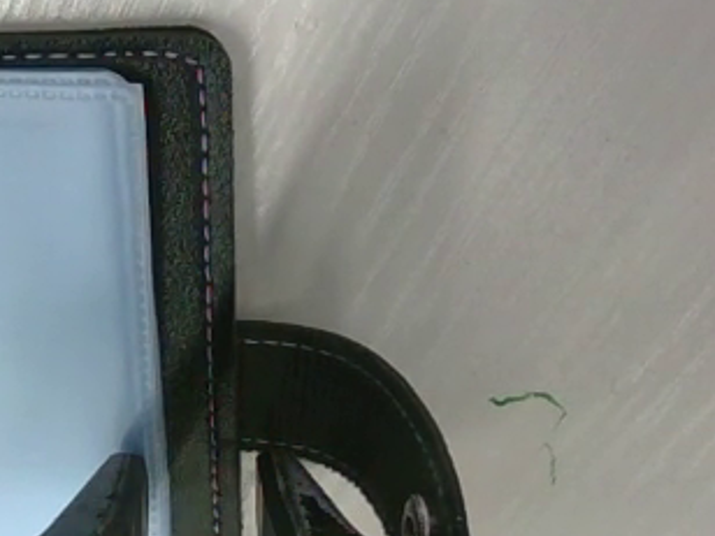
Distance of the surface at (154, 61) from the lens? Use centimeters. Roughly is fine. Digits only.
13
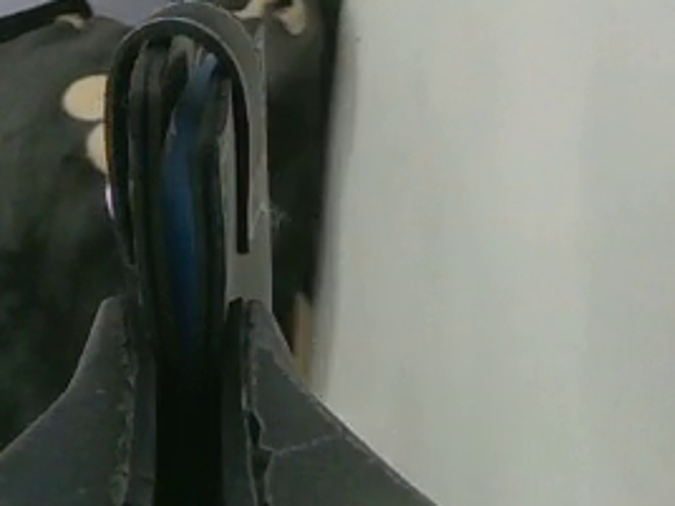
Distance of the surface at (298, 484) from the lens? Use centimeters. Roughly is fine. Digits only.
8
